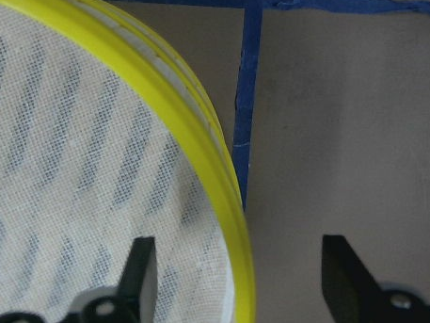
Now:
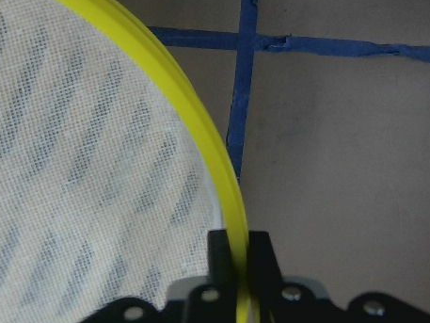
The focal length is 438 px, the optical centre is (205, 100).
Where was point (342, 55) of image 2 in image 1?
[356, 12]
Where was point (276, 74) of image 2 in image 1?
[286, 33]
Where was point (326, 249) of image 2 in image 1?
[344, 221]
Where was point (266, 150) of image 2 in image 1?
[278, 114]
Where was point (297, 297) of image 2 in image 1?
on the gripper
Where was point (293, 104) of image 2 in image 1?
[305, 66]
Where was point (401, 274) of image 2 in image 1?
[426, 251]
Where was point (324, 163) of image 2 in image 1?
[339, 129]
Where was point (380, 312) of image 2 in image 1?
on the gripper
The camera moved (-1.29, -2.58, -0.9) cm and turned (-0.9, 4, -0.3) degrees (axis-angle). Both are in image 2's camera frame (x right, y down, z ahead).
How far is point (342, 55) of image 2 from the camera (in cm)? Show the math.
Same point in image 1: (356, 12)
Lens distortion: small
Corrected for the turn = (356, 12) rotated by (0.9, -4, 0.3) degrees = (323, 7)
Parallax in y = 7 - 55 = -48 px
Pixels from centre = 7 - 100 = -93 px
Depth = (focal length × move down - pixels from centre × move ahead) / parallax = (438 × (-2.58) - (-93) × (-0.9)) / (-48) = (-1130.04 - 83.7) / (-48) = -1213.74 / (-48) = 25.3 cm
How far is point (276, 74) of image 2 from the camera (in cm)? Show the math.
Same point in image 1: (286, 33)
Lens distortion: small
Corrected for the turn = (286, 33) rotated by (0.9, -4, 0.3) degrees = (255, 27)
Parallax in y = 27 - 74 = -47 px
Pixels from centre = 27 - 100 = -73 px
Depth = (focal length × move down - pixels from centre × move ahead) / parallax = (438 × (-2.58) - (-73) × (-0.9)) / (-47) = (-1130.04 - 65.7) / (-47) = -1195.74 / (-47) = 25.4 cm
